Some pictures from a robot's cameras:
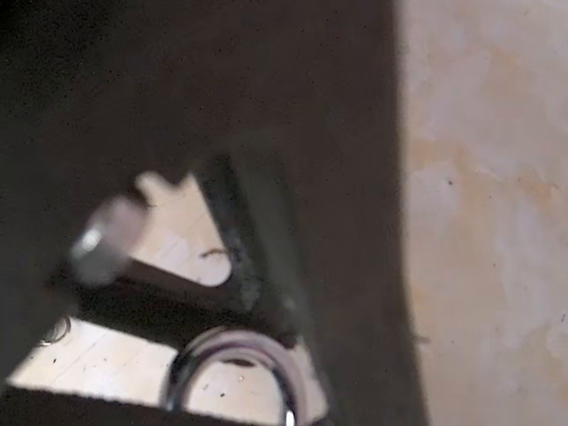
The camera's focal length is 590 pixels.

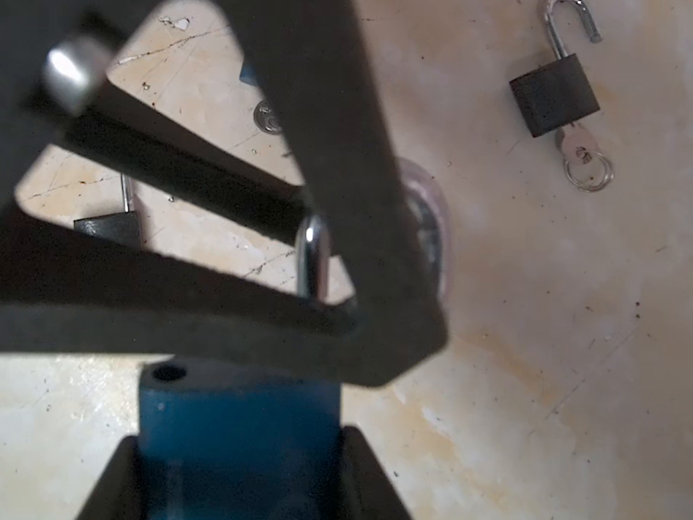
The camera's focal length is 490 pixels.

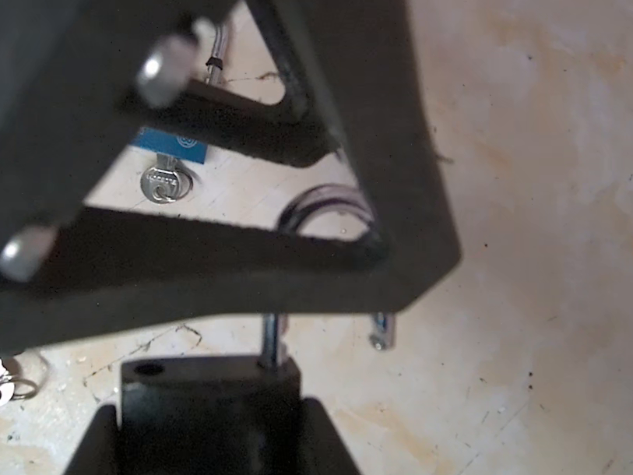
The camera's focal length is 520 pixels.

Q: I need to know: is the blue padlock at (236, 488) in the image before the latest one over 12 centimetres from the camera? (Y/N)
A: N
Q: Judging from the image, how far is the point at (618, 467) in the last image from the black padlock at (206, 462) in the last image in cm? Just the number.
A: 26.8
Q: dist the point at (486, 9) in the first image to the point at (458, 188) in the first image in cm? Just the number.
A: 7.9
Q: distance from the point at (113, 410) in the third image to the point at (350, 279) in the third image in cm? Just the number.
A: 4.5
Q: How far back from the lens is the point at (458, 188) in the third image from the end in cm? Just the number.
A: 30.1
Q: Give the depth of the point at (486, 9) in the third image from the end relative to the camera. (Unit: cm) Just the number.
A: 32.1
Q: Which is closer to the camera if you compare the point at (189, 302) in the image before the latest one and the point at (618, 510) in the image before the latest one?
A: point at (189, 302) in the image before the latest one
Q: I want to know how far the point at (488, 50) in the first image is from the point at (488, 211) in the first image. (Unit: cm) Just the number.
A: 6.8
